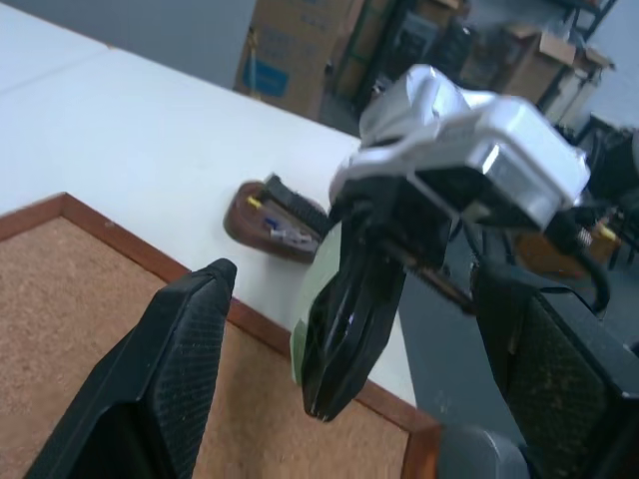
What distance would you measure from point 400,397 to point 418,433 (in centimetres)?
3.4

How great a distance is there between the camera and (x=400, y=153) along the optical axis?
6.33 inches

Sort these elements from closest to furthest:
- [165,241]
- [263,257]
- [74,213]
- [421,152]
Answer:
[421,152]
[74,213]
[165,241]
[263,257]

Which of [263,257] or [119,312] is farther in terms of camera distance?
[263,257]

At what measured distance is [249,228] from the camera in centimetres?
32.9

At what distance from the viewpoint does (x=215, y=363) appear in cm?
8.8

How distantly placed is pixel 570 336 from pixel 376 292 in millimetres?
102

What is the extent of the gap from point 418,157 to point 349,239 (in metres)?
0.043

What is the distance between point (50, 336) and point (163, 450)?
6.75 inches

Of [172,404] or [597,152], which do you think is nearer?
[172,404]

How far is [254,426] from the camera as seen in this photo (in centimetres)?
19.7

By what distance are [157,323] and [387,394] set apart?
20.7 centimetres

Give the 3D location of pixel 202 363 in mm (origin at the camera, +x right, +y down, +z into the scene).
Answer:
(-23, 25, 78)

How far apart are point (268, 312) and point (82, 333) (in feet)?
0.377

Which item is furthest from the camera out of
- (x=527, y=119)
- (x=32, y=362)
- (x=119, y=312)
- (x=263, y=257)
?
(x=263, y=257)

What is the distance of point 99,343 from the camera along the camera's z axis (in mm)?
199

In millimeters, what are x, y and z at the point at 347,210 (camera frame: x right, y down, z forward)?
(13, -14, 176)

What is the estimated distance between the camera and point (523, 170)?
125 mm

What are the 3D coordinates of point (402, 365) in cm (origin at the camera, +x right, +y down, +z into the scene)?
(6.1, 9.1, 28.6)

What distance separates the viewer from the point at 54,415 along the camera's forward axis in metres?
0.167

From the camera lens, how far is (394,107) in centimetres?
22.0

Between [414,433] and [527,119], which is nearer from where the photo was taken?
[527,119]

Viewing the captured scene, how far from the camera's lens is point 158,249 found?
0.283m
